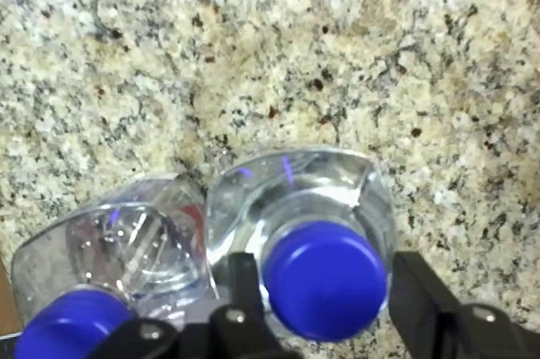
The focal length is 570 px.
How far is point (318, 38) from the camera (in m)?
0.299
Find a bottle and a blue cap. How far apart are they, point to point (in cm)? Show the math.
Bottle: at (335, 246), depth ≈ 13.9 cm
Blue cap: at (325, 277), depth ≈ 14.0 cm
Offset across the image ≈ 0.8 cm
Depth offset = 14.0 − 13.9 = 0.1 cm
Straight-line distance = √(offset across the image² + depth offset²) = √(0.8² + 0.1²) = 0.8 cm
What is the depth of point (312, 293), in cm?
14.0
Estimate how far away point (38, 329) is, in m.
0.141
